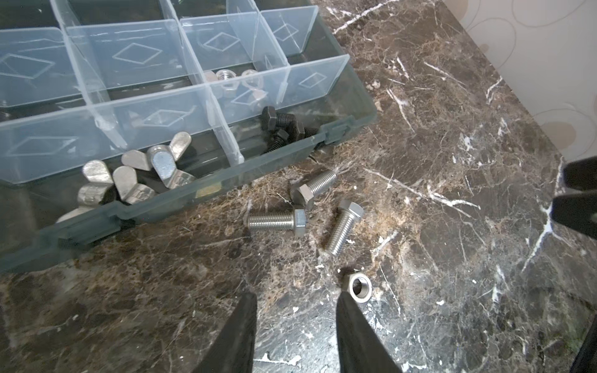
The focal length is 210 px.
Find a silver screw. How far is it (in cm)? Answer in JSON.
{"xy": [351, 211], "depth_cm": 19.8}
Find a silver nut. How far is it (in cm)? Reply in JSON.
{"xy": [357, 285], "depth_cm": 20.0}
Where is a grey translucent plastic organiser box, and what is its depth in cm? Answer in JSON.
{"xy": [79, 61], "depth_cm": 14.3}
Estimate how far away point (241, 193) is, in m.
0.20
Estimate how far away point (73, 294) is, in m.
0.14
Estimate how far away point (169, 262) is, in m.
0.17
